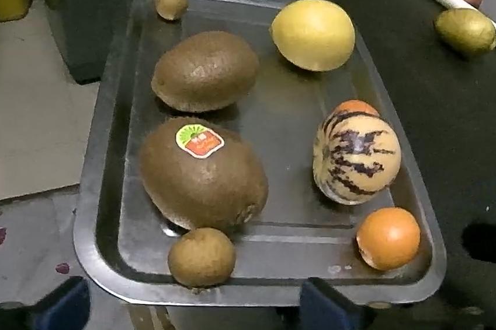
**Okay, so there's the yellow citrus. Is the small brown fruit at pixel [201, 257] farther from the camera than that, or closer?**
closer

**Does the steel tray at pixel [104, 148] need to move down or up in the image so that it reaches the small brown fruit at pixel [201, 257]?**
down

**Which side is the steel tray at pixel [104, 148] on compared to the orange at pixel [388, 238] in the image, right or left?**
left

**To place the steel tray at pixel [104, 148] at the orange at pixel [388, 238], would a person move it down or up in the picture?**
down

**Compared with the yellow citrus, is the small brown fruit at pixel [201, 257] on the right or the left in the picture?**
left

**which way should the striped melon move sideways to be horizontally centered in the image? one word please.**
left

